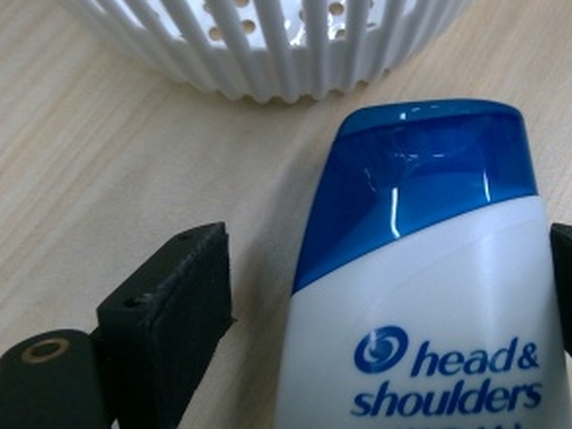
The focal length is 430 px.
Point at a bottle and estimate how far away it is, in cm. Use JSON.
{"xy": [422, 371], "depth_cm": 7.3}
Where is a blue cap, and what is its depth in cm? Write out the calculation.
Position in the image: (428, 161)
Endpoints: (311, 207), (522, 122)
Apparent size = √((522 − 311)² + (207 − 122)²) = 227 px
True size ≈ 4.7 cm
Depth = focal length × true size ÷ apparent size = 430 × 4.7 ÷ 227 = 8.9 cm
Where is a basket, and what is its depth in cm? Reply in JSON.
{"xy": [267, 42], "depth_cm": 8.2}
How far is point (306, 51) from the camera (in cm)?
8.8
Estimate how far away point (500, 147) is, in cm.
8.3
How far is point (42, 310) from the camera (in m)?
0.107
